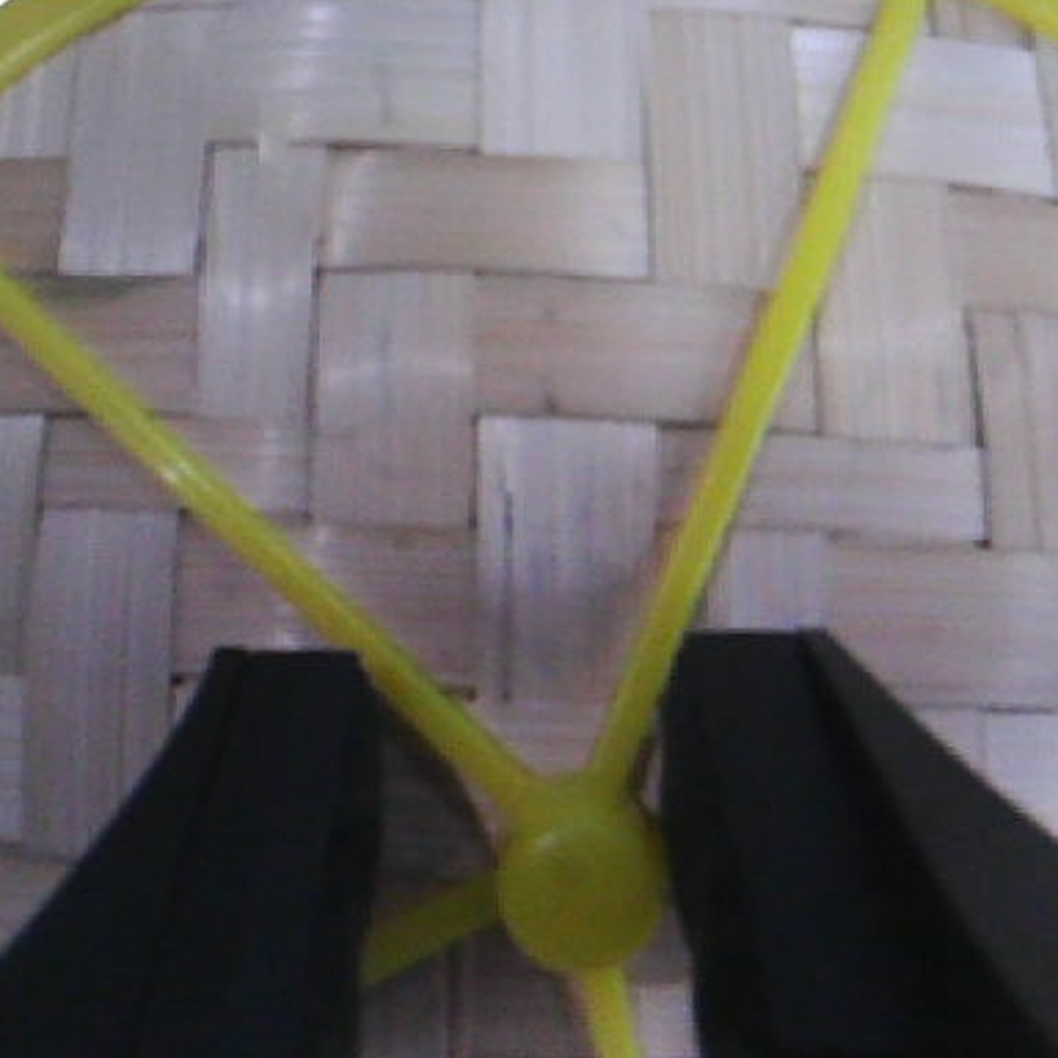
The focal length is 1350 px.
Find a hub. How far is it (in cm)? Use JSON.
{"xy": [582, 863], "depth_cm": 11.3}
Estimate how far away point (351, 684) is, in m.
0.10
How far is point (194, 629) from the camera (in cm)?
13.2
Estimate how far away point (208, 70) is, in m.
0.14
